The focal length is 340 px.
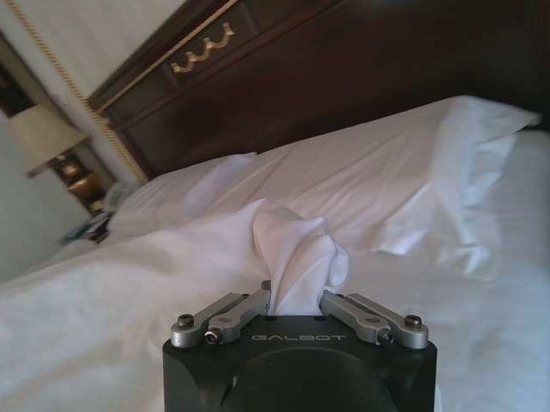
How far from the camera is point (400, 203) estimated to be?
56.0 cm

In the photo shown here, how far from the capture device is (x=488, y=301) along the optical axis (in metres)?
0.458

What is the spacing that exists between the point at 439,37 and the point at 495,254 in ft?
1.691

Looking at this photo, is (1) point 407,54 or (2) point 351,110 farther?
(2) point 351,110

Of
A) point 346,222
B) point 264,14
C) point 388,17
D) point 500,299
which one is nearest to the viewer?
point 500,299

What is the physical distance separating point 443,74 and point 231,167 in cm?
74.1

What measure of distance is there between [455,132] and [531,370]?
1.309 feet

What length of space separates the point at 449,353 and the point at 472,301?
3.50 inches

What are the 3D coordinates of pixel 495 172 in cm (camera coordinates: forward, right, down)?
(64.1, 41.7, -6.3)

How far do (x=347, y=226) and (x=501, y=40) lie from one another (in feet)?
1.678

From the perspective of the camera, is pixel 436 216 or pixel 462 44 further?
pixel 462 44

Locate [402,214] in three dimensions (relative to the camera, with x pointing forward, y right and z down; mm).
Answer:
(557, 208, 14)

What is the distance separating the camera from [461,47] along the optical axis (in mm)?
746

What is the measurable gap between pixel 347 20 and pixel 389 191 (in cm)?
51.3

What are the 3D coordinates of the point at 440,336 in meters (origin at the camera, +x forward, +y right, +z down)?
(0.442, 0.216, 0.171)

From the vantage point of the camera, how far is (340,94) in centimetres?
97.0

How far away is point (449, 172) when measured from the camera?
55.8 centimetres

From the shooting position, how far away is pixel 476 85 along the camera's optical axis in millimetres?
768

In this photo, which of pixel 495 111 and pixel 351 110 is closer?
pixel 495 111

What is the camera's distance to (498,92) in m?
0.752

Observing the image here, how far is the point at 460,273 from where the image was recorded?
508mm

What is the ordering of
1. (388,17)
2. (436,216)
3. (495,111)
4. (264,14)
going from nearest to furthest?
(436,216), (495,111), (388,17), (264,14)

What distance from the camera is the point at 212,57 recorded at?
1.135 meters
